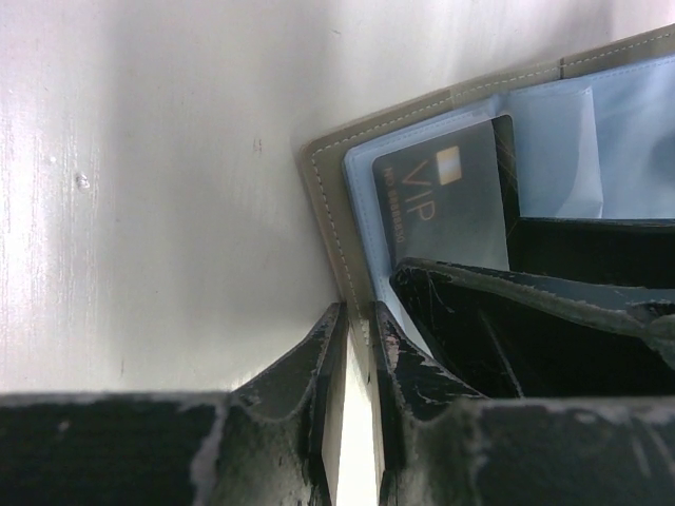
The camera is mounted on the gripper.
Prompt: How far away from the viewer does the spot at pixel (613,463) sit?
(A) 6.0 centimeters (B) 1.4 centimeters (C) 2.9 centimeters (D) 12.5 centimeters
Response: (C)

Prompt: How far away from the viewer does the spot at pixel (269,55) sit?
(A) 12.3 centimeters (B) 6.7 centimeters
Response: (A)

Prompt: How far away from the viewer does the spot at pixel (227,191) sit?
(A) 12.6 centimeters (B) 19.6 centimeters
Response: (A)

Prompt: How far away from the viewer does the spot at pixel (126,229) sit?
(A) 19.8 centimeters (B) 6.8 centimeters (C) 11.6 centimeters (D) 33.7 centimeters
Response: (C)

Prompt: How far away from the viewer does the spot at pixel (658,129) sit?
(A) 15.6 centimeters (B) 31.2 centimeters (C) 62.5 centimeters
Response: (A)

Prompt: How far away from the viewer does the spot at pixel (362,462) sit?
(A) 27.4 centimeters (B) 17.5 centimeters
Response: (B)

